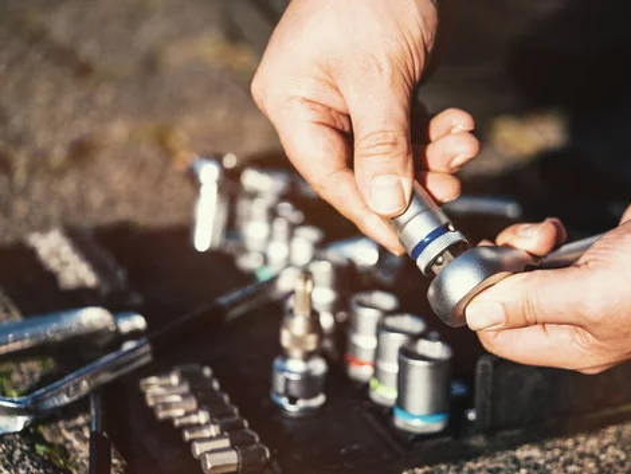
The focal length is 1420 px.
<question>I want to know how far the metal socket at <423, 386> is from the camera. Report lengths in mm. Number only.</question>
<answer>553</answer>
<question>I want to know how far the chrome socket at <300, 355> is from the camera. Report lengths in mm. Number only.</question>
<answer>577</answer>
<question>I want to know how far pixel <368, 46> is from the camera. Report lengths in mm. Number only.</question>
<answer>581</answer>
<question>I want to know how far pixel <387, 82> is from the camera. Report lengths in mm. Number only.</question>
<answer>571</answer>
